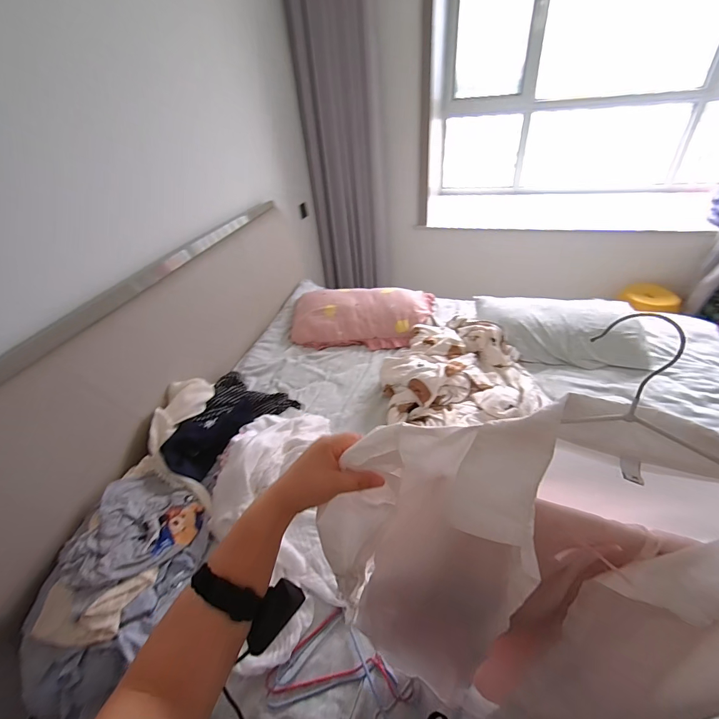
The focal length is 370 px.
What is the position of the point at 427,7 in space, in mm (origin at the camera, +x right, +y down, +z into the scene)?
(363, -1867, 1950)

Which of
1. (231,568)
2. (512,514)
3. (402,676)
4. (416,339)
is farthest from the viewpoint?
(416,339)

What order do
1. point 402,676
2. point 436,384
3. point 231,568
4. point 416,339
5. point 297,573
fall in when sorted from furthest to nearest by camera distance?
point 416,339, point 436,384, point 297,573, point 402,676, point 231,568

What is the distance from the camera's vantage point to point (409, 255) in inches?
106.25

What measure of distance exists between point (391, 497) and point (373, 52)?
8.070 ft

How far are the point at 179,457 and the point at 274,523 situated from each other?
911 millimetres

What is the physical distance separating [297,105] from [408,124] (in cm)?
68.2

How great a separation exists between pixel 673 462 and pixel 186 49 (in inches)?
71.11

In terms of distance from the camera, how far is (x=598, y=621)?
0.387 m

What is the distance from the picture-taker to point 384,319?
5.664 ft

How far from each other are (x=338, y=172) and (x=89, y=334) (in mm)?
1900

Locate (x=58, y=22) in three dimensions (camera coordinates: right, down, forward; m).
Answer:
(-0.704, -0.789, 0.860)

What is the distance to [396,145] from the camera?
2332 millimetres

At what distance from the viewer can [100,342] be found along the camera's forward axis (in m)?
1.070

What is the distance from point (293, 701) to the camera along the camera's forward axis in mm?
754

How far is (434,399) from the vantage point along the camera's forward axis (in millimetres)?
1293

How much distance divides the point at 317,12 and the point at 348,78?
1.065ft

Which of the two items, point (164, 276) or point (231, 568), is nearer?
point (231, 568)

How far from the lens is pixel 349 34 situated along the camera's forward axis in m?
1.985

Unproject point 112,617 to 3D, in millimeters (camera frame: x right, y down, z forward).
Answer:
(-571, 595, 850)

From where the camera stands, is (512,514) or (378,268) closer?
(512,514)

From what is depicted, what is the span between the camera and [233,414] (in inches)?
52.46

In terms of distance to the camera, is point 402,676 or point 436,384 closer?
point 402,676
